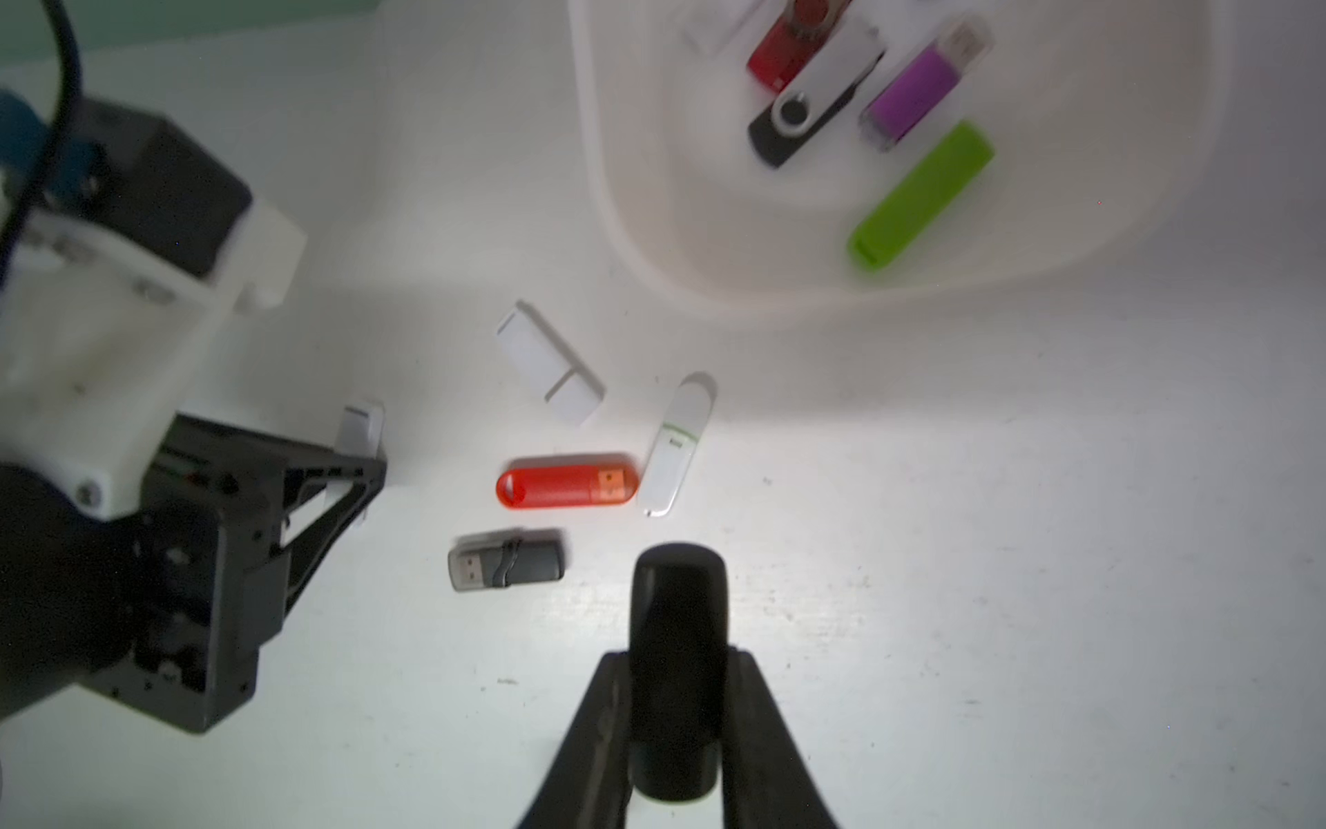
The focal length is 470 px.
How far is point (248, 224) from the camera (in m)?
0.138
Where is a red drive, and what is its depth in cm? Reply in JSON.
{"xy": [771, 70], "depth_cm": 17.9}
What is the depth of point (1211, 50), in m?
0.168
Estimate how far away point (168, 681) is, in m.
0.132
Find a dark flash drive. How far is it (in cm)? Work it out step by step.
Location: (518, 559)
Edges: (448, 567), (563, 554)
Size in pixels = sqrt((563 - 448)^2 + (567 - 554)^2) = 116 px
True size ≈ 5.5 cm
Distance from the camera = focal length * true size / size in pixels = 470 * 5.5 / 116 = 22.3 cm
